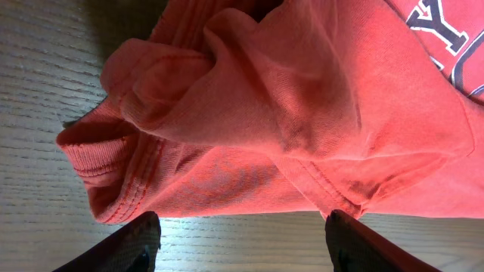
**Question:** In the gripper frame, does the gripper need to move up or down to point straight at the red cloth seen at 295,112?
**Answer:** up

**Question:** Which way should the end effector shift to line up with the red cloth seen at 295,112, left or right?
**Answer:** right

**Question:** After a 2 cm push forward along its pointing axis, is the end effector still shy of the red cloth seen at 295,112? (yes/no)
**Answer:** yes

